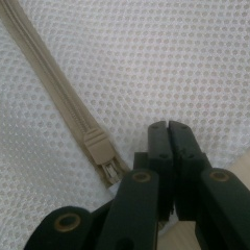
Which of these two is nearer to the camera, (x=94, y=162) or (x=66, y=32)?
(x=94, y=162)

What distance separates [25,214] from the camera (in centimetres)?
10.1

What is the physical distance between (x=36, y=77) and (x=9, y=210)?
2.48 inches

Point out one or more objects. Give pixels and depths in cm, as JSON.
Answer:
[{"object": "zipper slider", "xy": [100, 151], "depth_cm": 9.8}]

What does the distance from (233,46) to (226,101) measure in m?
0.027

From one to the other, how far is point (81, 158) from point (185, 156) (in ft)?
0.153

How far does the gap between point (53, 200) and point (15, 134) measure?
0.035 m

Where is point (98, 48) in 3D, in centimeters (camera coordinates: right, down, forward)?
(-1.3, -4.0, 11.9)

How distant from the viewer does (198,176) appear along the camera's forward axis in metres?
0.073

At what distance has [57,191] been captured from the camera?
0.331ft

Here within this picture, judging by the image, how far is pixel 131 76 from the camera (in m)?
0.108

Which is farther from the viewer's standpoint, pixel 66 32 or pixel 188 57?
pixel 66 32

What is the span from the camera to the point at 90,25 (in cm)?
12.5

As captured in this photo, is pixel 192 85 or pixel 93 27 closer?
pixel 192 85

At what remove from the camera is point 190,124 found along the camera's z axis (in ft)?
0.317

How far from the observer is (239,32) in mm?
98

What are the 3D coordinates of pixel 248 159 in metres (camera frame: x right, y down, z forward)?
(0.052, 0.015, 0.090)

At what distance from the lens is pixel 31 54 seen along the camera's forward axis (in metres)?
0.126
